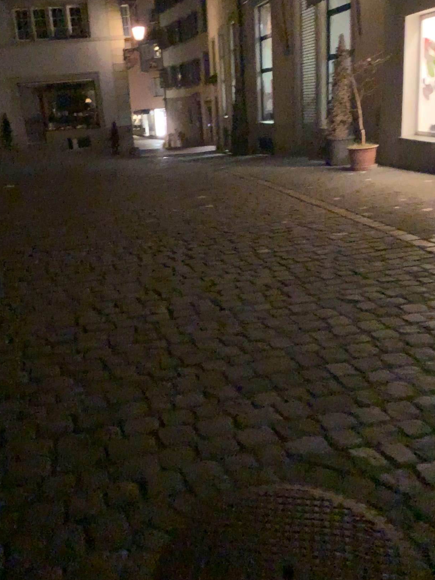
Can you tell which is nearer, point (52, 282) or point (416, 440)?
point (416, 440)

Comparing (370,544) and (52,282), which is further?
(52,282)

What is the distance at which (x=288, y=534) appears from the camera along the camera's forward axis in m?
1.73

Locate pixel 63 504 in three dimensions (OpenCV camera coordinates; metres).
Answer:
(-0.51, 0.71, 1.88)

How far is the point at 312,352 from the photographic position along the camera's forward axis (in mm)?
2891

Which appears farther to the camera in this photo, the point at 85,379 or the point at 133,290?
the point at 133,290

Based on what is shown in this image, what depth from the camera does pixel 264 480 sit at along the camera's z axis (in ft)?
6.40

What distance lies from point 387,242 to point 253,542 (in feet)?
11.8

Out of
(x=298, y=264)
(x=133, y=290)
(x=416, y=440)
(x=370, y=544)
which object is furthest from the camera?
(x=298, y=264)

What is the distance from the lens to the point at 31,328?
335 cm

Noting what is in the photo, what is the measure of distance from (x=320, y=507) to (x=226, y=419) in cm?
60

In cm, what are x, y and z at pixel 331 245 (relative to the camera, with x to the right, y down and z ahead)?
(97, -38, 484)

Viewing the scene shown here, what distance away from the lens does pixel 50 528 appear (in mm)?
1782

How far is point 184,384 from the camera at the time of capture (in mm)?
2622

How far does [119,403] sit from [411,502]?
1247 mm

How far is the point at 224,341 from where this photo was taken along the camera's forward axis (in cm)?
306

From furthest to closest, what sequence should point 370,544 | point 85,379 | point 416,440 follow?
1. point 85,379
2. point 416,440
3. point 370,544

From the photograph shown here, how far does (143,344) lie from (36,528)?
4.54 ft

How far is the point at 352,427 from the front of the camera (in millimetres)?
2241

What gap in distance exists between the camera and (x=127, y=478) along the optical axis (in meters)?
1.99

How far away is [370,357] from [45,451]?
1.58m

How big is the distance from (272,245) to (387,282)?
1.37m

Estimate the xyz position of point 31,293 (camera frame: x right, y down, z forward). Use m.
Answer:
(-1.31, 0.03, 3.96)
